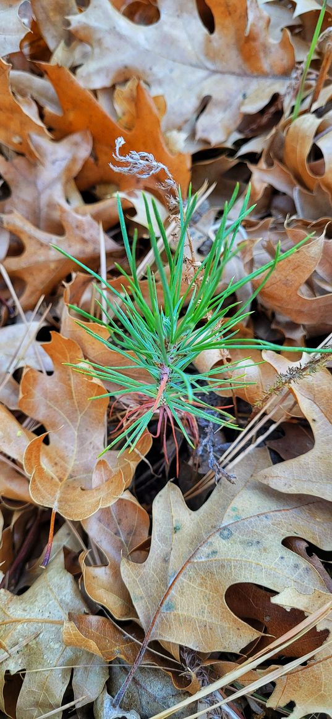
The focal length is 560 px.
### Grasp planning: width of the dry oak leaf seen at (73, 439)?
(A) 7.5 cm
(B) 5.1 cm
B

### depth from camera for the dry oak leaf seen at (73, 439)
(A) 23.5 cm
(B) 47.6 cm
A

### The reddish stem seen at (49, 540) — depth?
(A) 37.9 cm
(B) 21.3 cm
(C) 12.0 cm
B

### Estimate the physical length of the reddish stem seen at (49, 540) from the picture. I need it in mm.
22 mm

